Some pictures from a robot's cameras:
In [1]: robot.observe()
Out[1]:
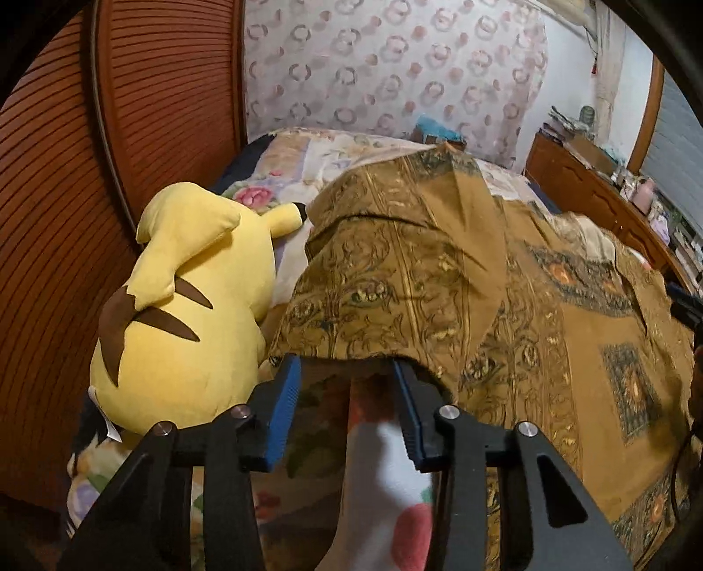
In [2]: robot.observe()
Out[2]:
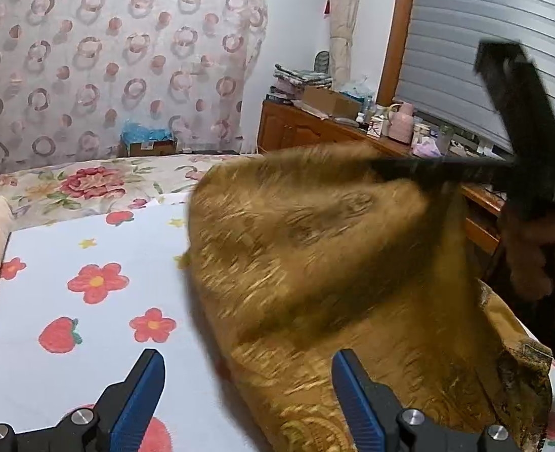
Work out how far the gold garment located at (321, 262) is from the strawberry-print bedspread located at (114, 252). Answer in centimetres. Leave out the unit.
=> 21
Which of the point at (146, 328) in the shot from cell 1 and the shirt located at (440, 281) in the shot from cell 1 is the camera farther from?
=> point at (146, 328) in the shot from cell 1
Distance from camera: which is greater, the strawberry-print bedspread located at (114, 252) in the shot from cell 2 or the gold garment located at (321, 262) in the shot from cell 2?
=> strawberry-print bedspread
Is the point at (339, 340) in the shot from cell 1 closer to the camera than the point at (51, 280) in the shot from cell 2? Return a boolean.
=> True
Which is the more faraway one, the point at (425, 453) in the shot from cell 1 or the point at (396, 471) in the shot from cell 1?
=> point at (396, 471) in the shot from cell 1
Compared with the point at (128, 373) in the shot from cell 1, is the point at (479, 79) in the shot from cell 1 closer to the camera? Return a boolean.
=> False
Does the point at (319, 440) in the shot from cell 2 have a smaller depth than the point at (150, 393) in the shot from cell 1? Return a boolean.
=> True
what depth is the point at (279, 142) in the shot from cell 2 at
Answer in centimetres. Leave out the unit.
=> 219
